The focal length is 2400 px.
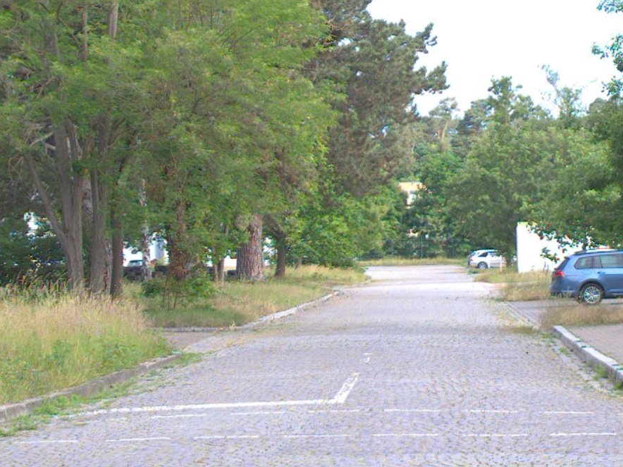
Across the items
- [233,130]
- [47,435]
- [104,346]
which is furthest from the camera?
[233,130]

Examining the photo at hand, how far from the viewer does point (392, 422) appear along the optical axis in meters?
20.7

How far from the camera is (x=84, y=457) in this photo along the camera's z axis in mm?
17599

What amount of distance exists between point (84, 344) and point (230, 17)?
67.9 feet

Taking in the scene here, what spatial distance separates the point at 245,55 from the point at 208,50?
38.7 inches

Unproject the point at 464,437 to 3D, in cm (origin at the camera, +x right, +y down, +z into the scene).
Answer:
(122, 162, 1908)

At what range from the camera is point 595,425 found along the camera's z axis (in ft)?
67.3

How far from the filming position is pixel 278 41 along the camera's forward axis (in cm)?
4799

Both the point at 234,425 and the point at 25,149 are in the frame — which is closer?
the point at 234,425

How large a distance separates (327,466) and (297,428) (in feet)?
12.1

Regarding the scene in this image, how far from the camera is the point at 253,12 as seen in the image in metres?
47.2

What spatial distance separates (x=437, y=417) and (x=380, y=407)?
168cm

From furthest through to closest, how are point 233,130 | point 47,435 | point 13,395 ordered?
point 233,130
point 13,395
point 47,435

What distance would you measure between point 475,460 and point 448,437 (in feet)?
7.39

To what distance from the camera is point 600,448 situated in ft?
58.3

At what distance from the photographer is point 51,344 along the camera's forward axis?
2775 cm

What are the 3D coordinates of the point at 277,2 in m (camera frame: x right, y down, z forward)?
(-0.67, -4.49, 46.97)

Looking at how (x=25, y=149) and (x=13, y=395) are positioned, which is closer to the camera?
(x=13, y=395)

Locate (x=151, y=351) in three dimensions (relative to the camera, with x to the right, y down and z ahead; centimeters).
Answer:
(-218, 160, 3281)

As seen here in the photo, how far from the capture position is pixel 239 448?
1806 centimetres

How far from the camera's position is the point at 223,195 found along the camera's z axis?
4907 cm

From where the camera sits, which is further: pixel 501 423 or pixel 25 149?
pixel 25 149

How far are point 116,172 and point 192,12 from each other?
14.2 feet
